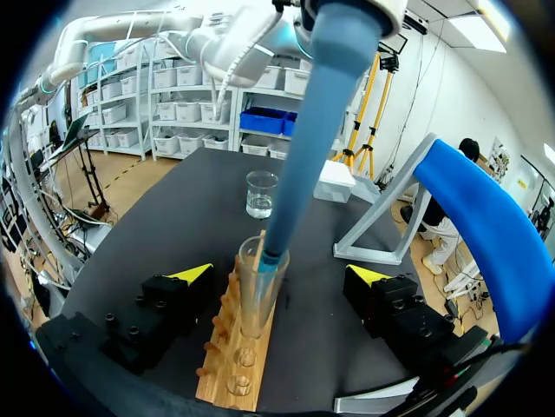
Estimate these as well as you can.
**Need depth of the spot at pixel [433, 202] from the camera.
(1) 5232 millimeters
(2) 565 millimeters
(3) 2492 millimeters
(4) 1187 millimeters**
(4)

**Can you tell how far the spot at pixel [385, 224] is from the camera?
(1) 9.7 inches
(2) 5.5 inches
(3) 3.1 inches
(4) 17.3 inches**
(4)

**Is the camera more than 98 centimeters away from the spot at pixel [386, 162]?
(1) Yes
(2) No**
(1)

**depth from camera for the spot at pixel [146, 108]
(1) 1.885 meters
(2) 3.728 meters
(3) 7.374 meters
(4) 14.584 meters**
(1)

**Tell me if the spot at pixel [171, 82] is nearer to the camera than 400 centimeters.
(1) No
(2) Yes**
(2)

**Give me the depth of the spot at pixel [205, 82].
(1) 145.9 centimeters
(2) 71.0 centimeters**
(1)

